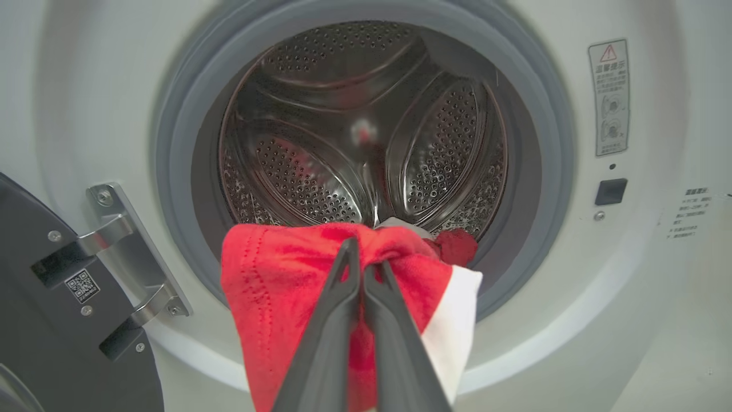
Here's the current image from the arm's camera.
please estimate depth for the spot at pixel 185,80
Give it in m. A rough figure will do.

Depth: 0.17 meters.

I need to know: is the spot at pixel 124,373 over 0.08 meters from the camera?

Yes.

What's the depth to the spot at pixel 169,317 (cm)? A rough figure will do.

I'd say 26 centimeters.

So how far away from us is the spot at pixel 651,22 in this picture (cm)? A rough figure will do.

14 centimeters from the camera.

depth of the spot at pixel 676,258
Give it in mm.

225 millimeters.

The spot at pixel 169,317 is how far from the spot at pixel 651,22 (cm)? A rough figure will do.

About 42 centimeters, straight-line.

